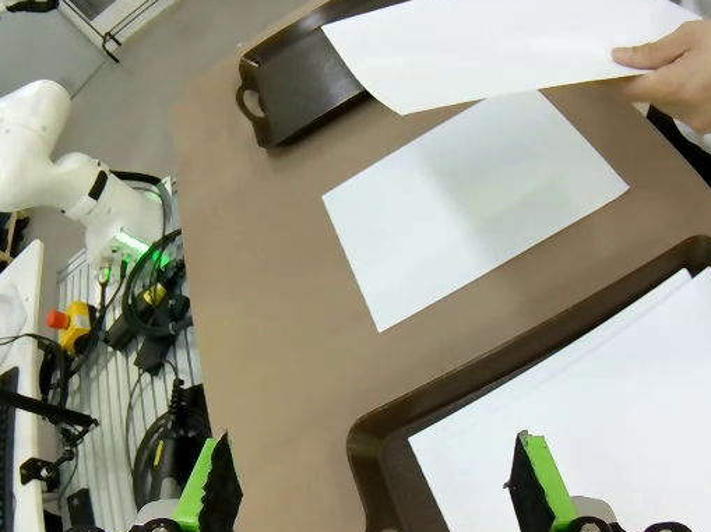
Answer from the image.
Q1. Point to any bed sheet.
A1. No bed sheet in view, so I can't say.

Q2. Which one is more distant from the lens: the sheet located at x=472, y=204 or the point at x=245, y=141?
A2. The point at x=245, y=141.

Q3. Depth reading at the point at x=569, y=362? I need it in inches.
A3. 16 inches.

